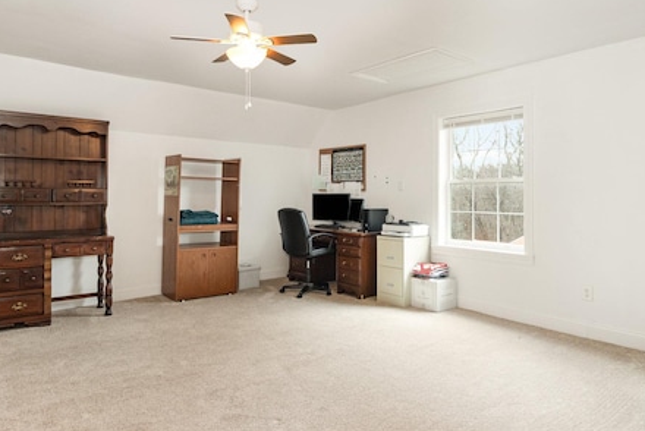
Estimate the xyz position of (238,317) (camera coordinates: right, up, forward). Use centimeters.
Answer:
(-85, -101, 439)

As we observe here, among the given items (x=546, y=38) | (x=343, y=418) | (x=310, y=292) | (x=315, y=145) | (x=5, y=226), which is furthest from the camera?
(x=315, y=145)

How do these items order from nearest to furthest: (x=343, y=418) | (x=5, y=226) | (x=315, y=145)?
(x=343, y=418) < (x=5, y=226) < (x=315, y=145)

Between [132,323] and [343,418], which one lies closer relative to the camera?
[343,418]

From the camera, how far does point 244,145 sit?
20.1 ft

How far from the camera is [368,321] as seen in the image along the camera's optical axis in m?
4.34

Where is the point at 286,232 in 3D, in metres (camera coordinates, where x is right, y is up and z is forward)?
(-0.45, -0.20, 5.29)

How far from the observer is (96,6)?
280 centimetres

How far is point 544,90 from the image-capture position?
4.12 metres

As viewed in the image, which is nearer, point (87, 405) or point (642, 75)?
point (87, 405)

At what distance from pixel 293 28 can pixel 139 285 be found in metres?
3.54

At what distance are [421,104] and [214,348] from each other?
11.6ft

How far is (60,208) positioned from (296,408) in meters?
3.51

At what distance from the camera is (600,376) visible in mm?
3139

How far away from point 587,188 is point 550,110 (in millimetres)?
777

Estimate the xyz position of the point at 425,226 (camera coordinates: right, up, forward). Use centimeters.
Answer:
(117, -12, 511)

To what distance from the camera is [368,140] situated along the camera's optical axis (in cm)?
588

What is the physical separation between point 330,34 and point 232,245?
295cm

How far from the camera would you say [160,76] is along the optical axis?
4.50m

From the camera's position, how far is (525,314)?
435cm

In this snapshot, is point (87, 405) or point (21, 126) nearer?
point (87, 405)

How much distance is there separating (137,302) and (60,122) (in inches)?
82.3

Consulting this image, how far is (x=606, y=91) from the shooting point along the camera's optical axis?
12.3 feet
